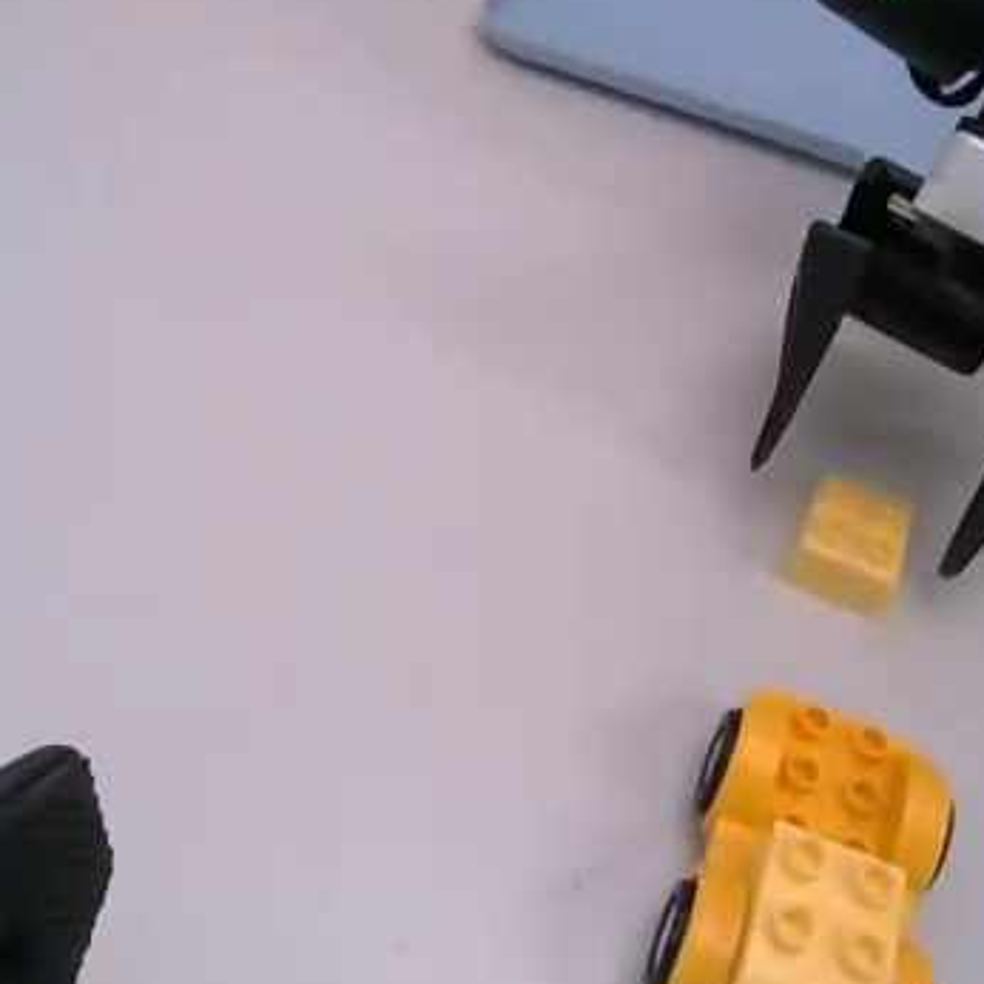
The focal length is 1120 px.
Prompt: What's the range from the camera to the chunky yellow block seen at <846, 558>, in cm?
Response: roughly 34.0 centimeters

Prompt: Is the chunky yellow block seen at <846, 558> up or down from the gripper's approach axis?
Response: down

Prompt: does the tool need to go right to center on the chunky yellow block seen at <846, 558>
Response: yes

